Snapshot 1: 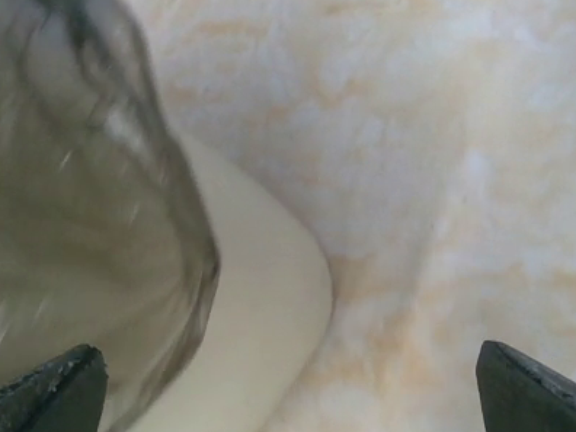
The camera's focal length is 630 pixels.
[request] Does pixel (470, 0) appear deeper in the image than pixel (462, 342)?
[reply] Yep.
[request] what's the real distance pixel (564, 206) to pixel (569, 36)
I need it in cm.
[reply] 8 cm.
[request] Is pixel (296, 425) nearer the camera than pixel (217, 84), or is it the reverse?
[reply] Pixel (296, 425).
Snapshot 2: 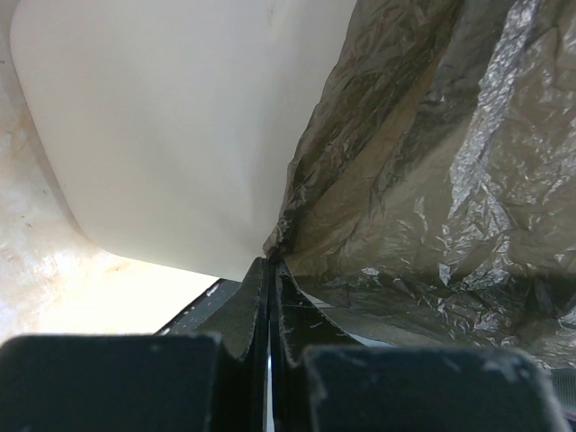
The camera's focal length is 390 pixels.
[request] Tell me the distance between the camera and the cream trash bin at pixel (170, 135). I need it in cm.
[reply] 16 cm.
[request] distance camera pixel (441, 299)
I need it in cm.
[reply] 14 cm.
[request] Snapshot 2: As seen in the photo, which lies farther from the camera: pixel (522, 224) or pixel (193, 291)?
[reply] Pixel (193, 291).
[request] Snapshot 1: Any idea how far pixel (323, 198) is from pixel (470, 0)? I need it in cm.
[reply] 13 cm.
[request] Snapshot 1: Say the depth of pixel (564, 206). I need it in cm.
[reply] 27 cm.
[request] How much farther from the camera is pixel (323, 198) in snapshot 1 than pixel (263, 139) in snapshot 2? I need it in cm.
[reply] 21 cm.
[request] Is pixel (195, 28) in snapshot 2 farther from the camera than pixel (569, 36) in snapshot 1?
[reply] Nope.
